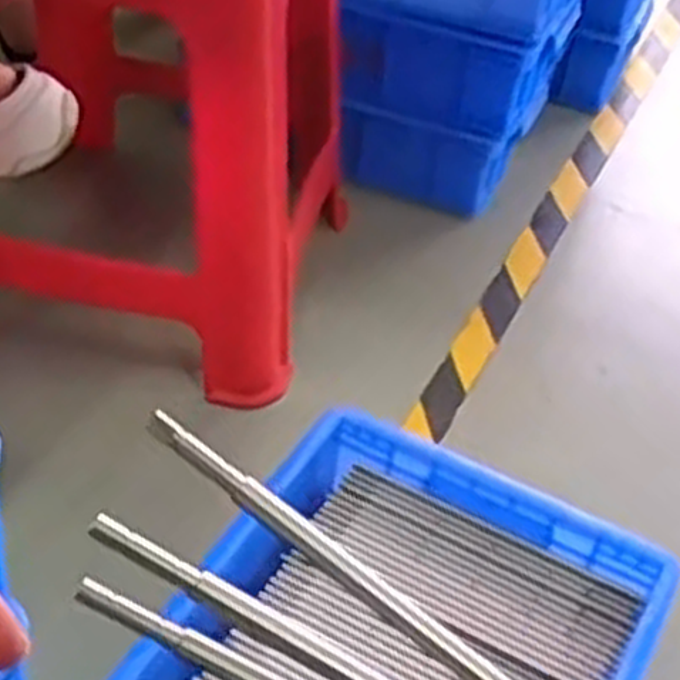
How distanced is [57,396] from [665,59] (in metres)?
1.038

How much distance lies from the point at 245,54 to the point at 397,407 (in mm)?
511

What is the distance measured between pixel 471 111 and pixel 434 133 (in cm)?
4.6

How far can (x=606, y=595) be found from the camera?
34.02 inches

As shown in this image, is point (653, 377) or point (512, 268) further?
point (512, 268)

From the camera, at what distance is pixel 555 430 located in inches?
44.60

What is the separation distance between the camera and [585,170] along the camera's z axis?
1.412 meters

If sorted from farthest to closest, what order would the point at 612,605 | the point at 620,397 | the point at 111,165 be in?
the point at 111,165, the point at 620,397, the point at 612,605

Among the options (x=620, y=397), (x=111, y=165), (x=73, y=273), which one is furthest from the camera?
(x=111, y=165)

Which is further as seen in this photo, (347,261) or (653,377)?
(347,261)

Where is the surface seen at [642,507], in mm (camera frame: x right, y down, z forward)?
(294, 164, 1109)

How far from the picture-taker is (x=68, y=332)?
108.6cm

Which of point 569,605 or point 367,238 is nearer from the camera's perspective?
point 569,605

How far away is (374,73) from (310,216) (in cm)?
16.6

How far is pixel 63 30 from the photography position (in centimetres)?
117.7

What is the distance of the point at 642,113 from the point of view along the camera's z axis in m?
1.511

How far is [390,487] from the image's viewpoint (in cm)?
91.4

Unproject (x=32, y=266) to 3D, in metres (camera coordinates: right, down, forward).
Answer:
(-0.273, -0.065, 0.999)

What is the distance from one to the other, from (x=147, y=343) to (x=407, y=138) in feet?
1.260

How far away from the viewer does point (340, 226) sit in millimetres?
1268

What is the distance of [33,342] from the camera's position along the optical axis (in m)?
1.085

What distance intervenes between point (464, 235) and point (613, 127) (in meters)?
0.319

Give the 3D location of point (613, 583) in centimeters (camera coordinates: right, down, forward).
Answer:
(20.8, 18.6, 86.2)
